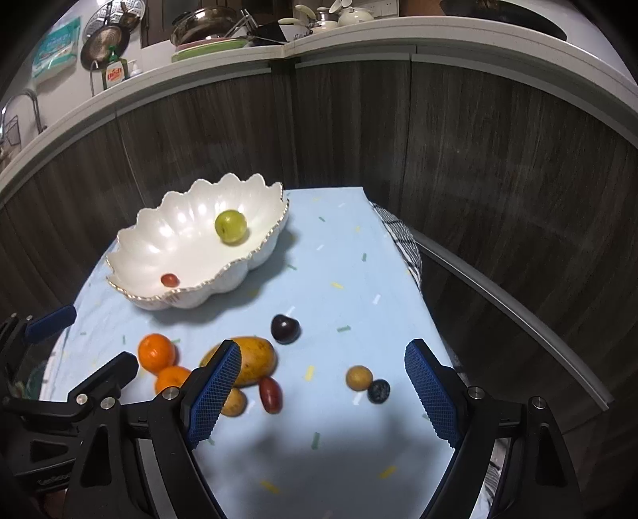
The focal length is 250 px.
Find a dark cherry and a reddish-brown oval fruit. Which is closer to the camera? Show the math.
Dark cherry: at (284, 328), depth ≈ 22.7 cm
Reddish-brown oval fruit: at (271, 397), depth ≈ 18.4 cm
Depths: 18.4 < 22.7
Answer: reddish-brown oval fruit
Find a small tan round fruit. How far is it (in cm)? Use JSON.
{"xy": [357, 377], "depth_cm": 18.9}
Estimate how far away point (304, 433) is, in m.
0.17
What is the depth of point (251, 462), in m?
0.15
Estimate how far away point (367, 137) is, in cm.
41.6
